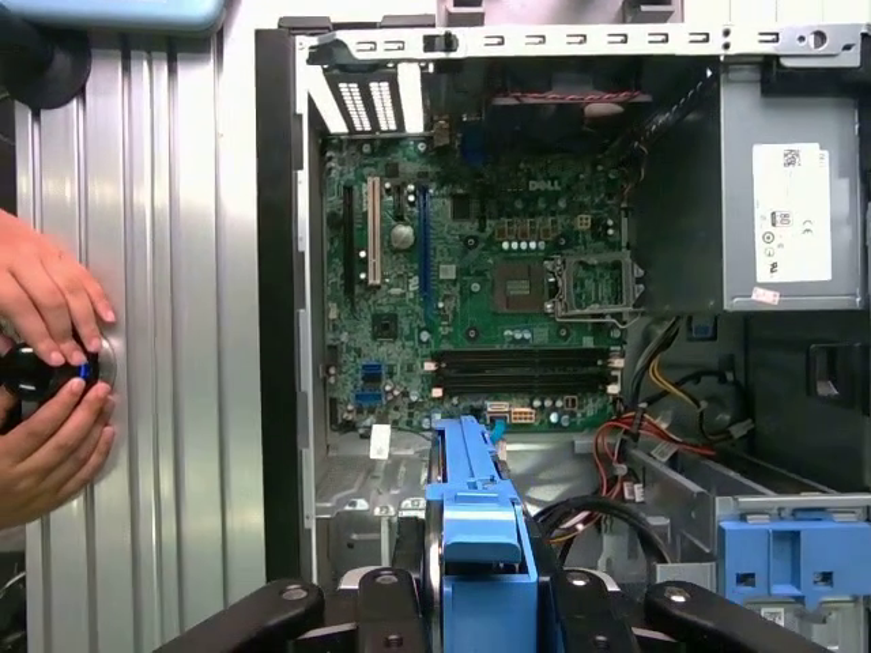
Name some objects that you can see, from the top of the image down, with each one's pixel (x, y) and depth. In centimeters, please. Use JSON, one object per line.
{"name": "green motherboard", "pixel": [455, 286], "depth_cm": 45.0}
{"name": "blue drive bracket", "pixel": [810, 559], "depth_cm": 29.1}
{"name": "blue drive bracket", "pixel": [490, 595], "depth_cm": 11.4}

